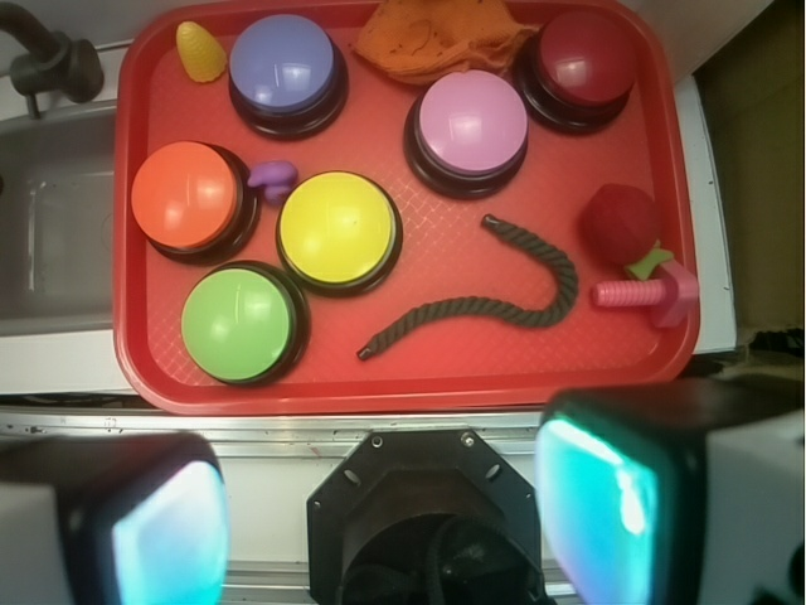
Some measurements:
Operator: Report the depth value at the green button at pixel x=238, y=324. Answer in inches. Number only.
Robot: 10.2
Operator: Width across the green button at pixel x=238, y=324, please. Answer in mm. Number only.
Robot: 71
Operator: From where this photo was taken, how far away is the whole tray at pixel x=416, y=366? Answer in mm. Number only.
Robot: 302
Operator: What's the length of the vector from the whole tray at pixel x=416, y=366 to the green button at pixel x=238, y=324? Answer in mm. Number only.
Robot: 126
